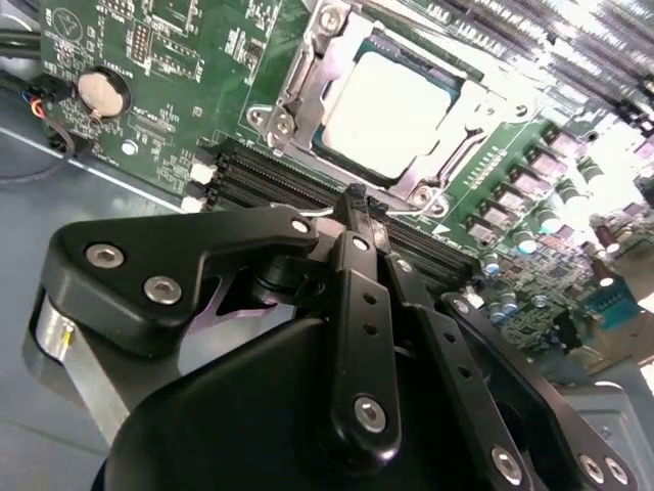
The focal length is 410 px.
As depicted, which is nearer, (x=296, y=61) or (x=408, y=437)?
(x=408, y=437)

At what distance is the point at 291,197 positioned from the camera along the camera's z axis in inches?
7.92

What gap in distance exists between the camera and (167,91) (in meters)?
0.18

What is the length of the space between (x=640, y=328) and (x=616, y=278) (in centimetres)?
2.6

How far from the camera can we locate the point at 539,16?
13.7 centimetres

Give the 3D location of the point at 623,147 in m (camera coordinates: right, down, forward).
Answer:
(0.121, -0.039, 0.163)

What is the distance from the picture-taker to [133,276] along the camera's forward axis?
0.232 ft

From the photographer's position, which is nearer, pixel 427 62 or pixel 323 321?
pixel 323 321

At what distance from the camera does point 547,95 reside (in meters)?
0.15

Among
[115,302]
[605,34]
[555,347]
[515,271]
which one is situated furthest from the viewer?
[555,347]

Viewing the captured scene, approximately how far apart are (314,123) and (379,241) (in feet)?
0.21

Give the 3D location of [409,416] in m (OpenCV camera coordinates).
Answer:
(0.016, 0.032, 0.075)

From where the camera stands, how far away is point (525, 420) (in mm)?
92

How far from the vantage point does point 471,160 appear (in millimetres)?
176

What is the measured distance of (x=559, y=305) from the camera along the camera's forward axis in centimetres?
22.3

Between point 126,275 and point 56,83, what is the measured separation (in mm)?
157

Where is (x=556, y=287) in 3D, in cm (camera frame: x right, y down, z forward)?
(12.3, 2.4, 21.5)

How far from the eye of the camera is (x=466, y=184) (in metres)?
0.18

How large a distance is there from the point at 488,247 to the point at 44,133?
23.1 cm

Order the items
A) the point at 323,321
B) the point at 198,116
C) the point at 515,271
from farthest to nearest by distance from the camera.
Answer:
the point at 515,271 → the point at 198,116 → the point at 323,321

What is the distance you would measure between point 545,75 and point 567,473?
0.13 metres

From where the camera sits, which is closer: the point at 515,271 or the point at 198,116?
the point at 198,116

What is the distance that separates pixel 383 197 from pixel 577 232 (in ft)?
0.31
